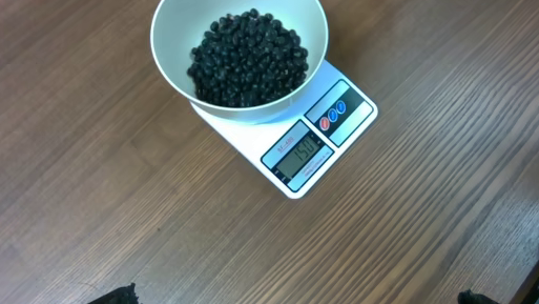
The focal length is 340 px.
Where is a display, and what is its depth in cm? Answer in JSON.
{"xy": [306, 149], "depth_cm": 38.4}
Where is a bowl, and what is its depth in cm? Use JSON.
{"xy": [184, 17], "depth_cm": 34.9}
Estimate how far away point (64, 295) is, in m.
0.35
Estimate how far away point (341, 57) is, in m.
0.44
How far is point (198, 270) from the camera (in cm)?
36.6
